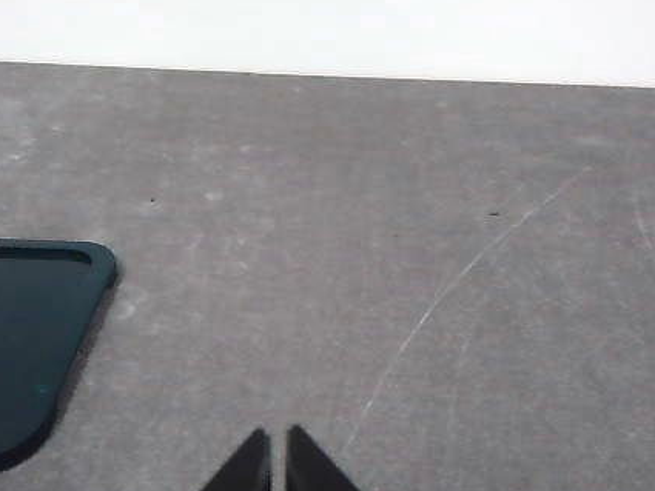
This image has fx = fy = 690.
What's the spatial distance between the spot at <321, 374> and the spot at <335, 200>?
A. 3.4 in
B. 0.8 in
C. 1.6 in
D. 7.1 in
D
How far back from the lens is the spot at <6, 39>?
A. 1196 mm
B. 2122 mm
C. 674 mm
C
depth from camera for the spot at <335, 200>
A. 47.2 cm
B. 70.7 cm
A
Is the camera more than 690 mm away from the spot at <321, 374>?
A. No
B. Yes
A
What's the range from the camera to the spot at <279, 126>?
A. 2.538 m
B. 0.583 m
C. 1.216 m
B
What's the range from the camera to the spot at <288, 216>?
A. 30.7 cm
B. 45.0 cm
B
